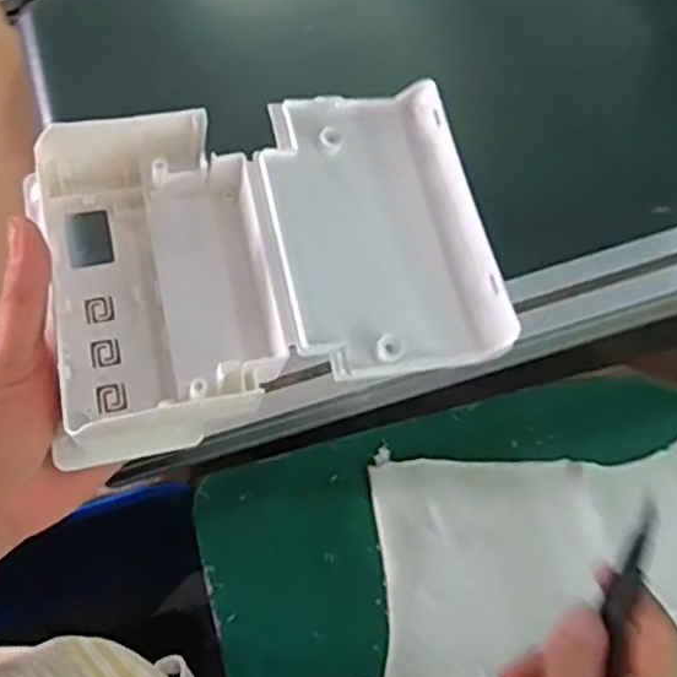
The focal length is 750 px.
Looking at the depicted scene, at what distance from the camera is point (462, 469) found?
0.638 meters

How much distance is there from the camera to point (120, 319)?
0.341 metres

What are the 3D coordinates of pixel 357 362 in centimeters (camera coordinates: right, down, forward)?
(0.7, 0.9, 30.8)

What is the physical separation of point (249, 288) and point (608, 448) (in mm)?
409

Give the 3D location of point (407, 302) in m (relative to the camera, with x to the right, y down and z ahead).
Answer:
(0.029, -0.017, 0.328)

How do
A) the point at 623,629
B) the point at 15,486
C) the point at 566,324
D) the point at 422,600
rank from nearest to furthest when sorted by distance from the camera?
the point at 15,486, the point at 623,629, the point at 566,324, the point at 422,600

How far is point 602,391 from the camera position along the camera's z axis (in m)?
0.661

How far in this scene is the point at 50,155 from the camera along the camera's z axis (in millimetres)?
323

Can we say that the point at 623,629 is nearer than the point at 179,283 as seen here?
No

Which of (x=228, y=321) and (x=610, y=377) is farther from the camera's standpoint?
(x=610, y=377)

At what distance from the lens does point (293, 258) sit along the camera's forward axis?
31.5 cm

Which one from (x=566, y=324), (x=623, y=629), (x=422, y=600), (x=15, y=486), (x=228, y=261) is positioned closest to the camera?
(x=15, y=486)

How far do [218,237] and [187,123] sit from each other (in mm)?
55

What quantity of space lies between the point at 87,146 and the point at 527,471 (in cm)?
45.0

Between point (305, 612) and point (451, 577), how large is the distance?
115 mm

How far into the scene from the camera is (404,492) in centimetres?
63.1

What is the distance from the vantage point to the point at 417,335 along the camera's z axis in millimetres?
322

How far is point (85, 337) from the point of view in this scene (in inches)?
13.16

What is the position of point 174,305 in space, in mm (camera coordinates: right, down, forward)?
(-74, -15, 333)

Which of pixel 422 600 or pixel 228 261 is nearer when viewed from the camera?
pixel 228 261

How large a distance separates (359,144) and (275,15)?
38.3 cm

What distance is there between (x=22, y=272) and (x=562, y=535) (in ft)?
1.561

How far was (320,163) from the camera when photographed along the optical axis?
0.336m
